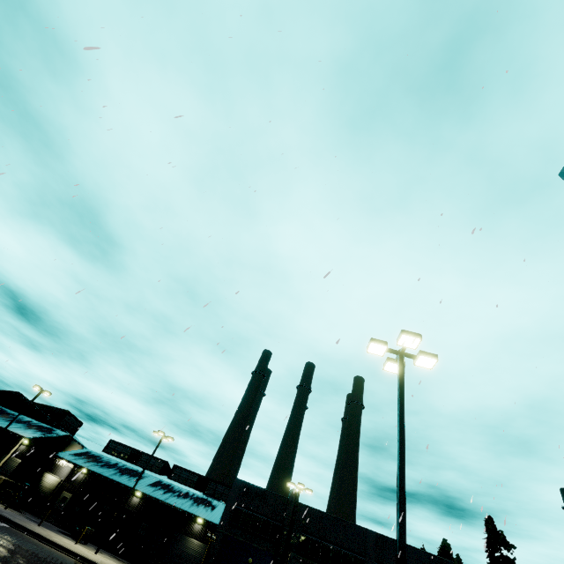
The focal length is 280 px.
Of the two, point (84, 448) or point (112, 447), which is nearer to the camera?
point (84, 448)

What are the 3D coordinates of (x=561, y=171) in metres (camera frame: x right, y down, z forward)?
(6.56, -2.59, 6.61)

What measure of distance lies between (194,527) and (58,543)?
2080 centimetres

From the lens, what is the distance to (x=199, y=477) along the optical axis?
4344cm

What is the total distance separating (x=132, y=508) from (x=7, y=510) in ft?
53.8

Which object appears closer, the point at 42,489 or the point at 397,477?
the point at 397,477

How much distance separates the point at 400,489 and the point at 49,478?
165ft

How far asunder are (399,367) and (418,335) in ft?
4.52

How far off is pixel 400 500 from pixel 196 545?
42.1m

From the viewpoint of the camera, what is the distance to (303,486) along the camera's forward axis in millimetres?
26938

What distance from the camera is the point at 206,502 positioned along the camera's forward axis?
3750 cm

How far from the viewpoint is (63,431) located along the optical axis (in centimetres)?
3928

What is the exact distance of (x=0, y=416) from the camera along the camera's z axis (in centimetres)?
3728

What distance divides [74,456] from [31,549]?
85.2 ft

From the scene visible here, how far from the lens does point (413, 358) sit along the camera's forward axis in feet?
34.8

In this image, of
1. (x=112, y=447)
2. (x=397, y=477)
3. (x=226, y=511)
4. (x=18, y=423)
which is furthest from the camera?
(x=112, y=447)

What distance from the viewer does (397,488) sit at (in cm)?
762

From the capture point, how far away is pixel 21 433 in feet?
111

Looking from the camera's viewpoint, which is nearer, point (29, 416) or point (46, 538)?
point (46, 538)

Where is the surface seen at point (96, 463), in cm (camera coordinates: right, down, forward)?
(-2528, 2480, 3844)

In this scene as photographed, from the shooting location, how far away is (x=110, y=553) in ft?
98.6

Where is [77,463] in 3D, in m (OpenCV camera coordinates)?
(-26.68, 23.58, 36.72)

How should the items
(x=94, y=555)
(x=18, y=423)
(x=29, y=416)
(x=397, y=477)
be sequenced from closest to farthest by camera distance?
(x=397, y=477), (x=94, y=555), (x=18, y=423), (x=29, y=416)
